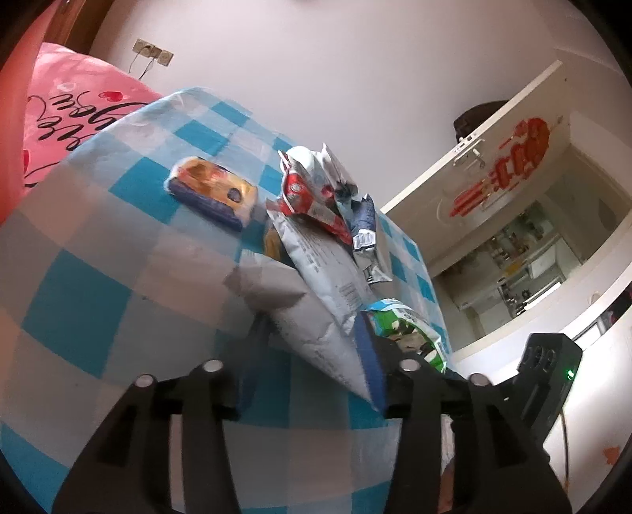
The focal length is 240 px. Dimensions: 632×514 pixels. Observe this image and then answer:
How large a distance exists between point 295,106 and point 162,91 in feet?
2.814

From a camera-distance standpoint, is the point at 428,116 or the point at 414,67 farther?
the point at 428,116

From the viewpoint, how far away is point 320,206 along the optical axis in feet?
0.694

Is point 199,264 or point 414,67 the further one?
point 414,67

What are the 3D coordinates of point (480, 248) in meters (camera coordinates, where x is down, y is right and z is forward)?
(-0.160, 2.663, 3.167)

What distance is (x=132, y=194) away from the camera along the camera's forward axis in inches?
5.36

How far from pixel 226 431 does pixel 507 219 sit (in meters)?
2.111

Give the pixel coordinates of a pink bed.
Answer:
(67,107)

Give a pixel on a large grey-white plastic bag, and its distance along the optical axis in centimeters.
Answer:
(300, 316), 13.8 centimeters

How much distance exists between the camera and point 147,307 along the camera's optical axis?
111 millimetres

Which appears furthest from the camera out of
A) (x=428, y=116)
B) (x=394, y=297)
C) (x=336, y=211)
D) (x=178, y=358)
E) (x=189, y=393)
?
(x=428, y=116)

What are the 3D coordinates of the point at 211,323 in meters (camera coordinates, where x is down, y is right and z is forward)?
(0.040, -0.061, 0.135)

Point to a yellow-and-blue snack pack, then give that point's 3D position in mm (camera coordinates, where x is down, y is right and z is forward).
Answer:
(213, 198), at (-47, -77, 176)

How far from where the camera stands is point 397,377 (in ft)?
0.251

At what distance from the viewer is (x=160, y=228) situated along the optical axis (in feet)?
0.465

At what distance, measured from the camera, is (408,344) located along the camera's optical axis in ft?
0.508

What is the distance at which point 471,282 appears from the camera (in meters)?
3.201

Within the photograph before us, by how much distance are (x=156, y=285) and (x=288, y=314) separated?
0.081 meters

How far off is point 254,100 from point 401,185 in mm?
1065

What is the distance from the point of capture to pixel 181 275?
13.8 centimetres
